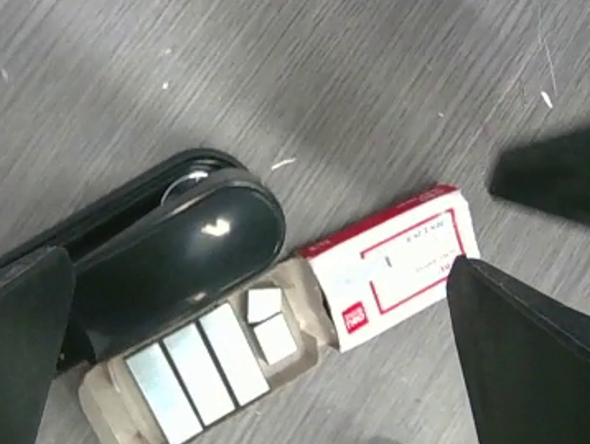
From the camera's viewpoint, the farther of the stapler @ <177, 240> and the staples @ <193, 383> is the staples.
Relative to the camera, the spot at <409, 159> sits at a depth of 26 cm.
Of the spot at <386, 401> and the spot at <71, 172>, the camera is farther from the spot at <386, 401>.
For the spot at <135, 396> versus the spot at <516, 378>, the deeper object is the spot at <135, 396>.
